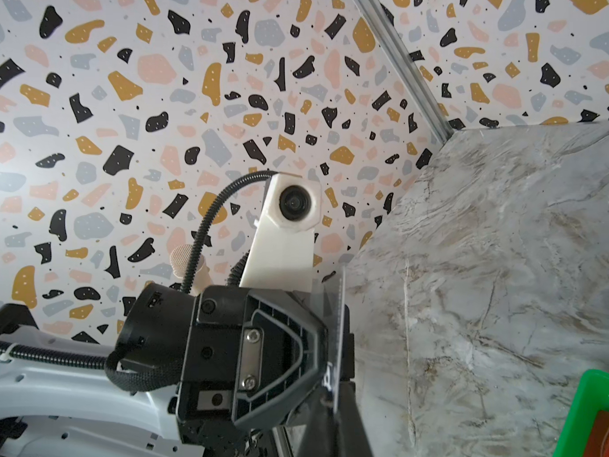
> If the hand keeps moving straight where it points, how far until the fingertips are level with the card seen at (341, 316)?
0.9 inches
